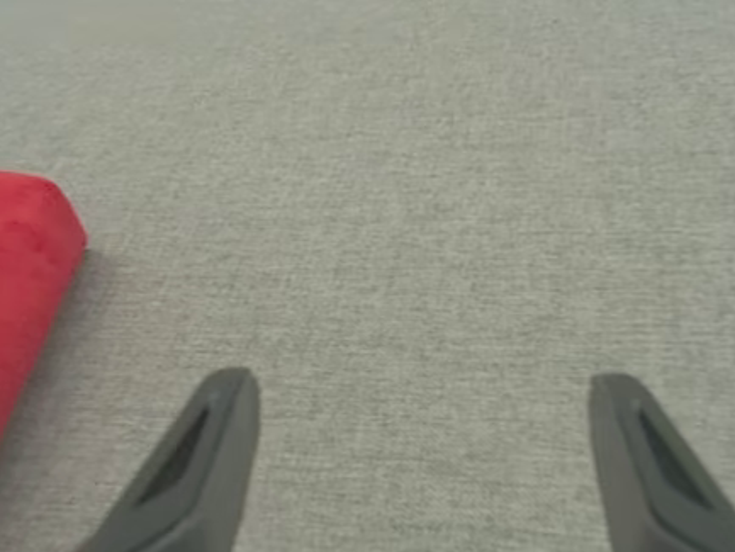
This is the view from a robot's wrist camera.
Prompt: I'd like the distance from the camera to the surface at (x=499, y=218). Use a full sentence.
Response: From where the picture was taken, the surface at (x=499, y=218) is about 21.3 centimeters away.

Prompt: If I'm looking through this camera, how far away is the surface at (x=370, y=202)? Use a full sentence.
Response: From the lens, the surface at (x=370, y=202) is about 22.8 centimeters away.

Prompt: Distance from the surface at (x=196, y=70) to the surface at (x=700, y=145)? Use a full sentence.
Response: The distance from the surface at (x=700, y=145) to the surface at (x=196, y=70) is 18.4 centimeters.

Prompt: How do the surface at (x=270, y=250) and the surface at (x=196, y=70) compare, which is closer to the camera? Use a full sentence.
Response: Of the surface at (x=270, y=250) and the surface at (x=196, y=70), the shallower in depth is the surface at (x=270, y=250).

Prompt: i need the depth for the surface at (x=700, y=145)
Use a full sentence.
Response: In camera coordinates, the surface at (x=700, y=145) has a depth of 22.1 centimeters.

